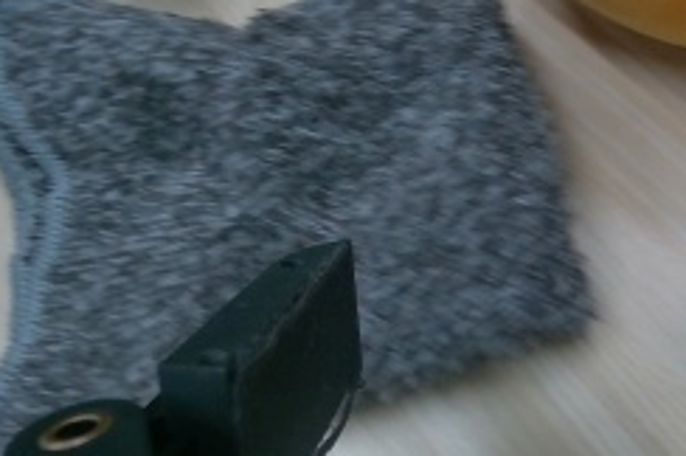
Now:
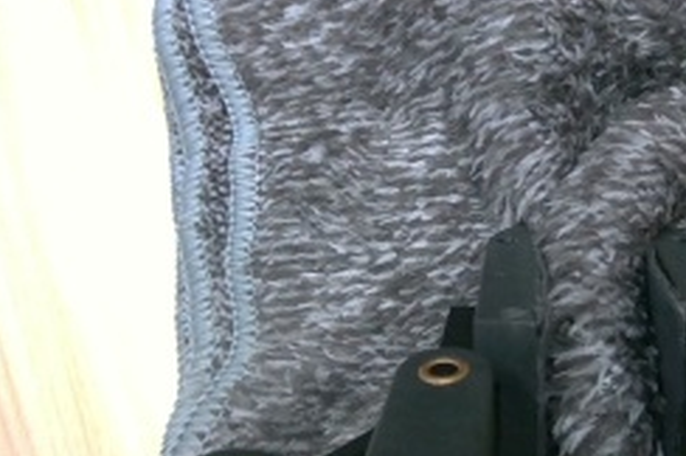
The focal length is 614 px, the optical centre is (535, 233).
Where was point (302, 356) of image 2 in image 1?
hidden
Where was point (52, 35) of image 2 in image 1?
out of view
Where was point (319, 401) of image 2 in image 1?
hidden
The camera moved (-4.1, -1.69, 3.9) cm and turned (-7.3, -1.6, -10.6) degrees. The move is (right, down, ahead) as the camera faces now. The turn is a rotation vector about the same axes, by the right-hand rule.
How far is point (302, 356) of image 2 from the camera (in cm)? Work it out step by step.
Match in image 1: hidden, so can't triangulate
Depth by eye ≈ 9.3 cm
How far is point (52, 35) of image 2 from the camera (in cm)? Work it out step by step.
Match in image 1: out of view, so can't triangulate
Depth by eye ≈ 14.7 cm
